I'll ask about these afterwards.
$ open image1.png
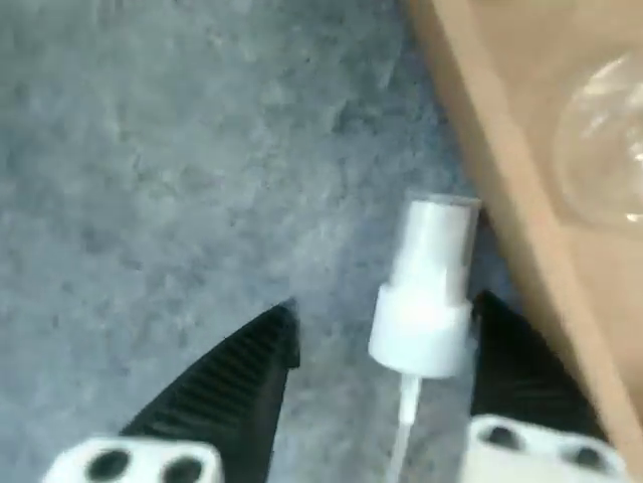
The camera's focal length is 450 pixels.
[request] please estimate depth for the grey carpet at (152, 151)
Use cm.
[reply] 12.0
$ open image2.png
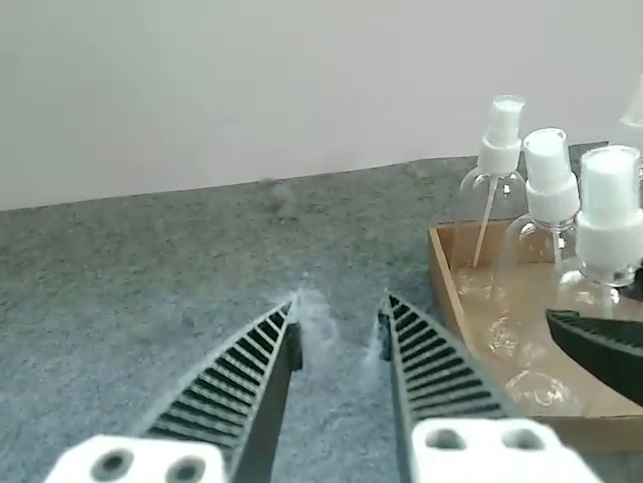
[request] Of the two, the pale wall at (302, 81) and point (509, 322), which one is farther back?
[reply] pale wall at (302, 81)
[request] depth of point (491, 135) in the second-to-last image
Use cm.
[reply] 7.2
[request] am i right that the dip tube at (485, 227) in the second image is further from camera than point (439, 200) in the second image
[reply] no
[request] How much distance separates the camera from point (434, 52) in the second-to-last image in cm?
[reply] 8.8
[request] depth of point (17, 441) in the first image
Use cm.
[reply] 14.4
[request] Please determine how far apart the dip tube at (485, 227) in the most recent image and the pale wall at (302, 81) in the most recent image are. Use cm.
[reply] 22.7
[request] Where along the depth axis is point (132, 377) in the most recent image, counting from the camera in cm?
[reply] 29.9
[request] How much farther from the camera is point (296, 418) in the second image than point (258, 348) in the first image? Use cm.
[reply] 15.8
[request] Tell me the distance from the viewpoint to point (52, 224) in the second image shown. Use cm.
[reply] 45.1
